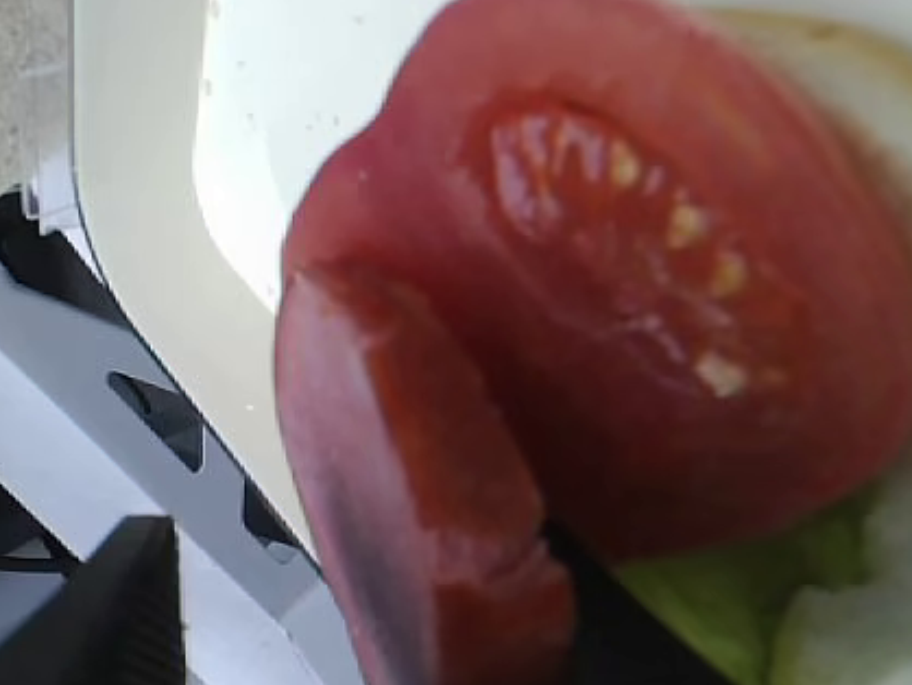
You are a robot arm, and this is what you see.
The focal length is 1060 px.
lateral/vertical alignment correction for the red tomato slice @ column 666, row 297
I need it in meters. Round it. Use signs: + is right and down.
(0.03, -0.04)

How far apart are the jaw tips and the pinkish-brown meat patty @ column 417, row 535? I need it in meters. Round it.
0.03

